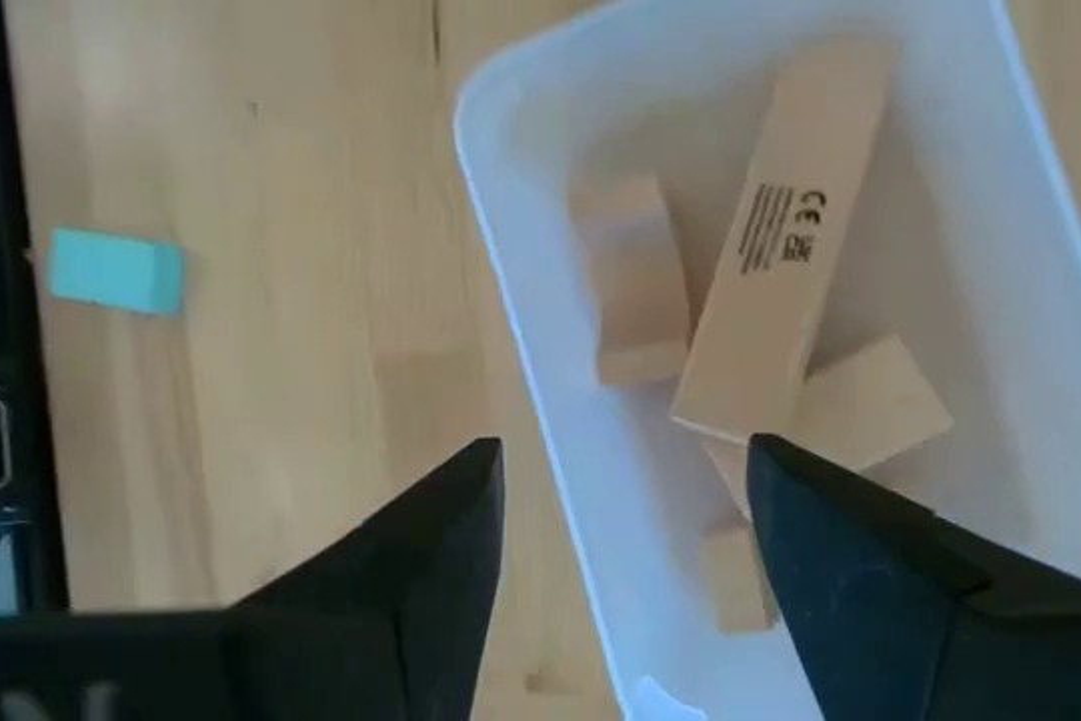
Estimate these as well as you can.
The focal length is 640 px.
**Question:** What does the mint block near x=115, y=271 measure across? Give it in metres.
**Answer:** 0.031

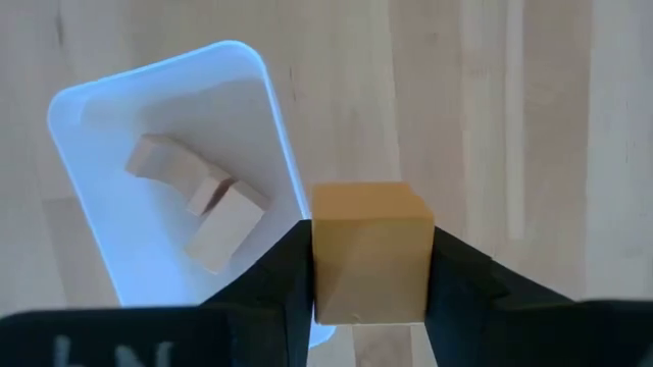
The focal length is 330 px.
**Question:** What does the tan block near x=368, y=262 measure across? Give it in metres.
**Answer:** 0.029

